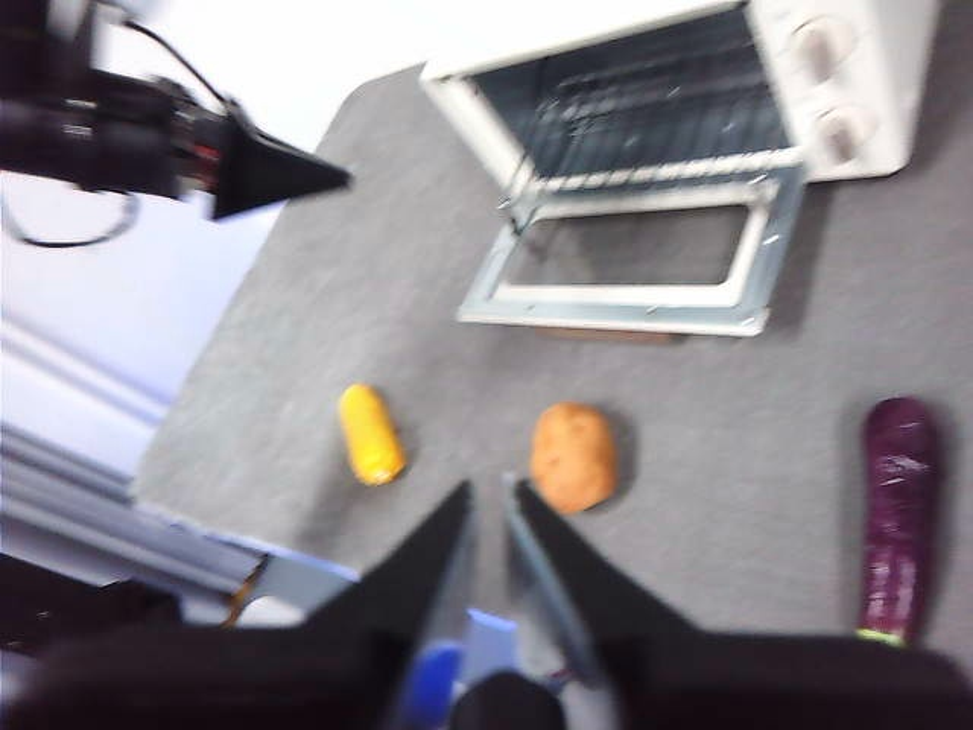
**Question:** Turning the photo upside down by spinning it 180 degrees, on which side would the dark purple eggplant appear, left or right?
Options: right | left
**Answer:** left

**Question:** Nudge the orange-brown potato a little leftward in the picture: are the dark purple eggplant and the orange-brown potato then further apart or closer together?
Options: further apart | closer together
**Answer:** further apart

